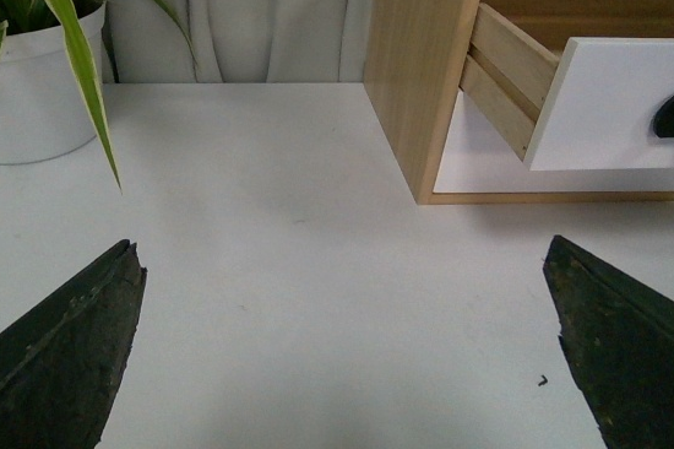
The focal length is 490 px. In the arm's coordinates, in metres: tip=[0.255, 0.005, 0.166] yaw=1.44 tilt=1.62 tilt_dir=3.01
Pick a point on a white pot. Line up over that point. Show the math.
White pot: pixel (14, 93)
Where the gripper would land: below the image
Gap right in the image ≈ -0.247 m
Gap up in the image ≈ 0.318 m
Image right, in the arm's axes = (cos(yaw), sin(yaw)) = (cos(1.44), sin(1.44)) = (0.130, 0.991)
Image up, in the arm's axes = (-sin(yaw), cos(yaw)) = (-0.991, 0.130)
Move = gap right × image right + gap up × image up = -0.247 × (0.130, 0.991) + 0.318 × (-0.991, 0.130) = (-0.347, -0.203) m
Goal = tip + move = (0.255, 0.005) + (-0.347, -0.203) = (-0.092, -0.198) m
Length of the move = √((-0.347)² + (-0.203)²) = 0.402 m
Lined up before moving (within 0.02 m)? 0.402 ≥ 0.02, so no
